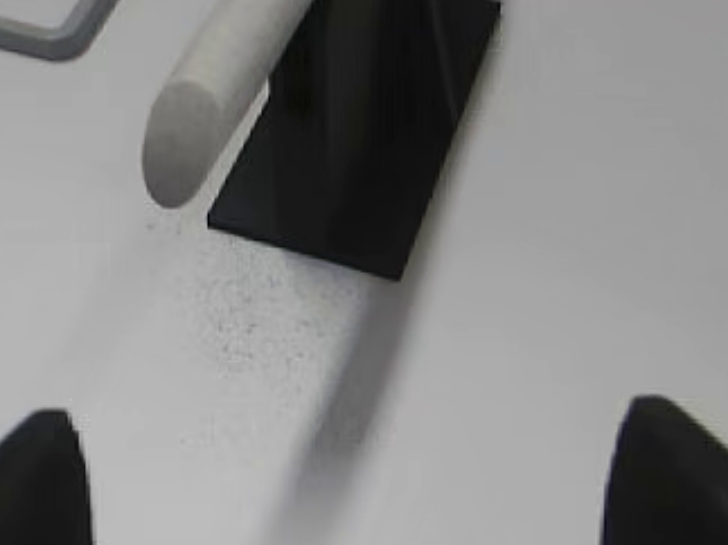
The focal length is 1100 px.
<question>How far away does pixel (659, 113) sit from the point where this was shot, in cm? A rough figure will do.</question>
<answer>around 46 cm</answer>
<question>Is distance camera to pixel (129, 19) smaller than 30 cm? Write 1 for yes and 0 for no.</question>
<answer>0</answer>
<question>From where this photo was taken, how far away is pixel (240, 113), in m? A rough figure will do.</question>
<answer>around 0.27 m</answer>
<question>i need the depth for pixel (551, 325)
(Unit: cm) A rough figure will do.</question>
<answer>around 40 cm</answer>
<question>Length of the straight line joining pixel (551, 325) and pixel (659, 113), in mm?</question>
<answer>around 116 mm</answer>
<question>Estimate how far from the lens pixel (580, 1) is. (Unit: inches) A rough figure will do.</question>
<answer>around 19 in</answer>
